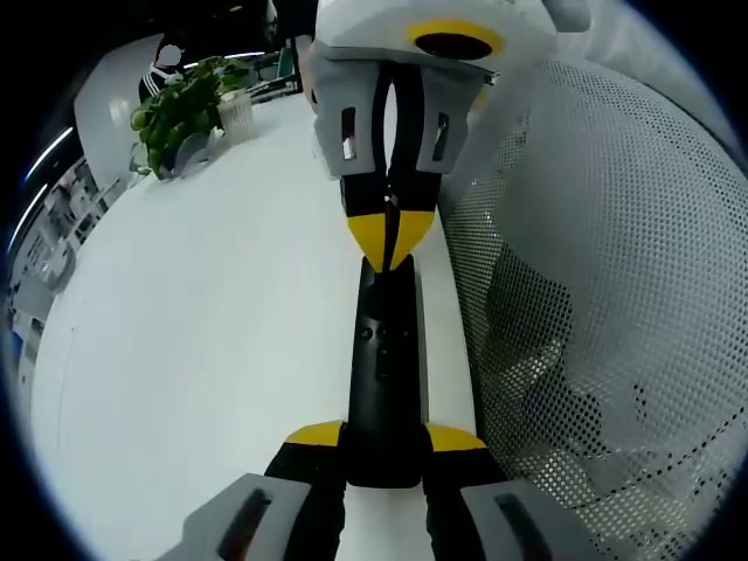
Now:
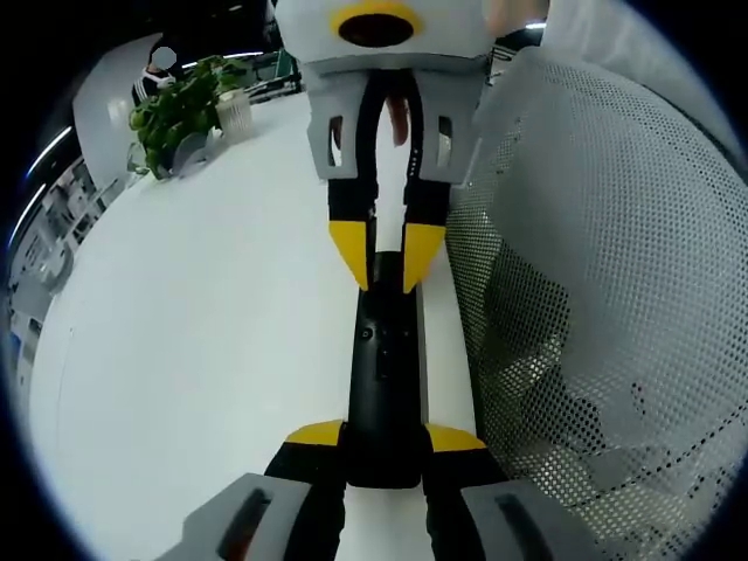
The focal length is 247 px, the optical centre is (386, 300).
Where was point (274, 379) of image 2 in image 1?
[274, 379]
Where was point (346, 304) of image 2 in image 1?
[346, 305]
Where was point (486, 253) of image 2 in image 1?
[488, 252]
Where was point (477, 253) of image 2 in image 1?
[478, 253]
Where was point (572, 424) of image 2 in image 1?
[572, 426]
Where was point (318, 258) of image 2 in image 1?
[319, 259]
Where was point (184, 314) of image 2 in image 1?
[185, 315]
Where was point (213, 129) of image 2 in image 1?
[215, 129]
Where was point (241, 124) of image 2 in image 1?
[242, 124]
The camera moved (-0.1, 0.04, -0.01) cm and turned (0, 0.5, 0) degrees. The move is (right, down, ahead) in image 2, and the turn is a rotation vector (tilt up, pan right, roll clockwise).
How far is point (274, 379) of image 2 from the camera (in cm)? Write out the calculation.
In image 1: (274, 379)
Lens distortion: too large to triangulate
Depth ~ 13.7 cm
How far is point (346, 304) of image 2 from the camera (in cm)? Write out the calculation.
In image 1: (346, 305)
Lens distortion: small
Corrected for the turn = (346, 305) rotated by (0, -0.5, 0) degrees = (344, 305)
Parallax in x = 344 - 346 = -2 px, too small to triangulate
Depth ~ 16.8 cm
